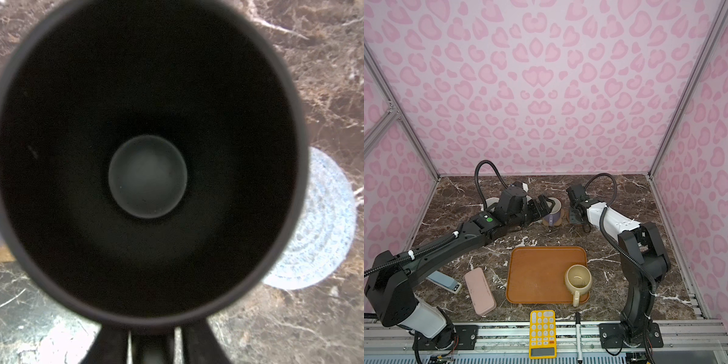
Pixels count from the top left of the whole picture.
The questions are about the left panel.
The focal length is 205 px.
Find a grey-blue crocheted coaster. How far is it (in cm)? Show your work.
Position in the image: (321, 226)
Edge pixels: (297, 289), (341, 168)
Size in the image = sqrt((341 - 297)**2 + (289 - 168)**2) = 129 px
True size ~ 9.8 cm
Depth = focal length * true size / size in the image = 205 * 9.8 / 129 = 15.6 cm
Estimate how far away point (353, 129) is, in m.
0.175
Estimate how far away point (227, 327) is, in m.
0.162
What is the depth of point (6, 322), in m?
0.156
